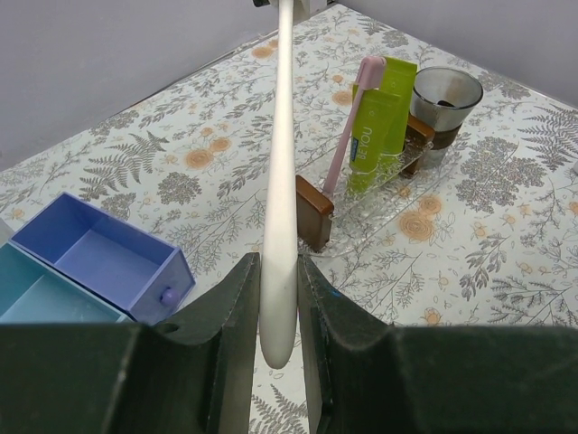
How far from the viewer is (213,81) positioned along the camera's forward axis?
62.6 centimetres

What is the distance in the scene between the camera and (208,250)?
429 millimetres

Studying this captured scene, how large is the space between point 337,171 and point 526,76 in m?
0.49

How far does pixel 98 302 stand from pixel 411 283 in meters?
0.33

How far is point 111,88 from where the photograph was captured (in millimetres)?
583

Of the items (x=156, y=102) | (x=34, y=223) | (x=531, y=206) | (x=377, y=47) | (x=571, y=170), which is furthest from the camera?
(x=377, y=47)

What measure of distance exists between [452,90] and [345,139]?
0.20 metres

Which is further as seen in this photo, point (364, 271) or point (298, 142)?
point (298, 142)

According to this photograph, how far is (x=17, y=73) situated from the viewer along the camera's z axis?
0.48 metres

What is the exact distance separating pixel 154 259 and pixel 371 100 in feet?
0.94

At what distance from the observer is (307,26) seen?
729 millimetres

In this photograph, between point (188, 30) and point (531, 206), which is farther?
point (188, 30)

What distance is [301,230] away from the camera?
0.42 meters

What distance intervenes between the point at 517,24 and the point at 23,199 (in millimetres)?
829

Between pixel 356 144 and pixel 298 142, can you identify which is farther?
pixel 298 142

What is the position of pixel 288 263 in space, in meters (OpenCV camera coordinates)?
(0.003, 0.016, 0.135)

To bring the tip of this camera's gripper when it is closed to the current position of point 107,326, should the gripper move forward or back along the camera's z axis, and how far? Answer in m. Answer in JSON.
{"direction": "back", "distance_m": 0.115}

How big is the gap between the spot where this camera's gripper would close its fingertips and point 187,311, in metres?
0.07

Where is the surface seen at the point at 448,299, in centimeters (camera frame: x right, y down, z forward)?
(18.3, 8.7, 38.6)

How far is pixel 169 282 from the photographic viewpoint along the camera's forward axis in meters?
0.35

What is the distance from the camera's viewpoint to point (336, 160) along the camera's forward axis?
1.264 ft

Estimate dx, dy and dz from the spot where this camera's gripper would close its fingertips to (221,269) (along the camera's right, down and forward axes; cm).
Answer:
(-6.9, 4.0, 26.4)

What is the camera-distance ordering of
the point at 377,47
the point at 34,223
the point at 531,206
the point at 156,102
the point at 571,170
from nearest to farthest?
the point at 34,223
the point at 531,206
the point at 571,170
the point at 156,102
the point at 377,47

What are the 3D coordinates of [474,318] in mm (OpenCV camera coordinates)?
(205, 105, 374)

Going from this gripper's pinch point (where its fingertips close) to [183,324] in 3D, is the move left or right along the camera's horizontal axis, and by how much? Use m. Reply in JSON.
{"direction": "left", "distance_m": 0.020}

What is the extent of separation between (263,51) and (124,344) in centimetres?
72.9

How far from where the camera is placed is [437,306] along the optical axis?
1.252 feet
